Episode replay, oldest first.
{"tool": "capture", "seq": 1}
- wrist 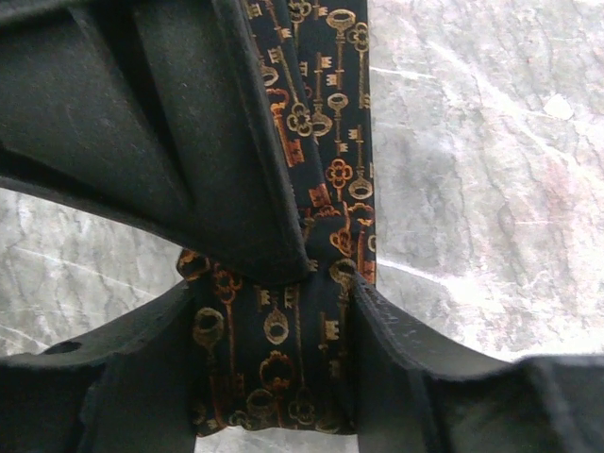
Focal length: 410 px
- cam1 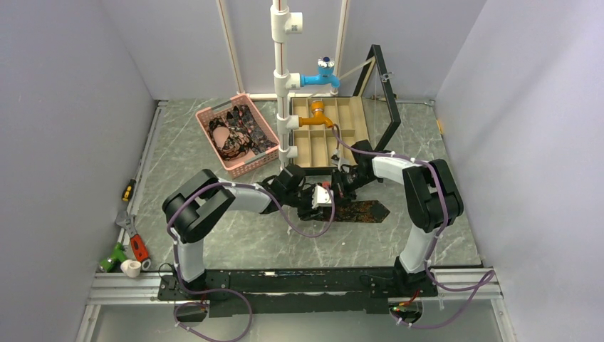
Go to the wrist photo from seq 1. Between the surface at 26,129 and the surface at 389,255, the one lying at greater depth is the surface at 389,255.
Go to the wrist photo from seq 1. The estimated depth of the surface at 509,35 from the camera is 16.4 centimeters.
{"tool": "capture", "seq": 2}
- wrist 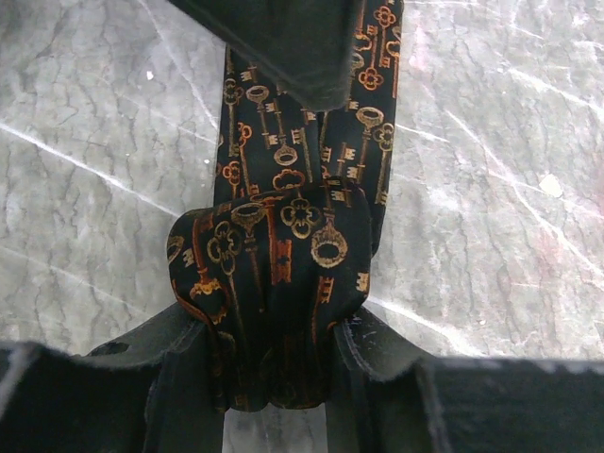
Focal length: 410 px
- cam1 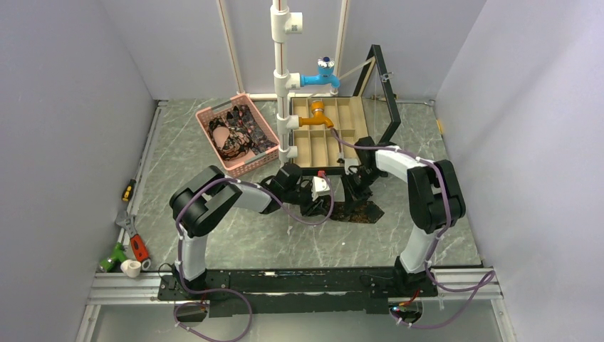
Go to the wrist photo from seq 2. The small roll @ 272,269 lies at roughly 10.9 centimeters from the camera.
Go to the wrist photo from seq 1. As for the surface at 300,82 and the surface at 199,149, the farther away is the surface at 300,82.
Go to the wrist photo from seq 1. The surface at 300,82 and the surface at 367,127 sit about 2.9 centimeters from each other.
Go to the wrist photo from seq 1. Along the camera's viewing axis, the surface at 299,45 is 15.4 centimeters out.
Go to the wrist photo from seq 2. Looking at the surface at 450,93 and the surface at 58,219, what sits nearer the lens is the surface at 58,219.
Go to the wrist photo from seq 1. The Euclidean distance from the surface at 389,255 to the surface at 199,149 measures 9.4 centimeters.
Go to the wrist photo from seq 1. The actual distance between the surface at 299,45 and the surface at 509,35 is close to 8.6 centimeters.
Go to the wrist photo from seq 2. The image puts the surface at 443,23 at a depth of 19.5 centimeters.
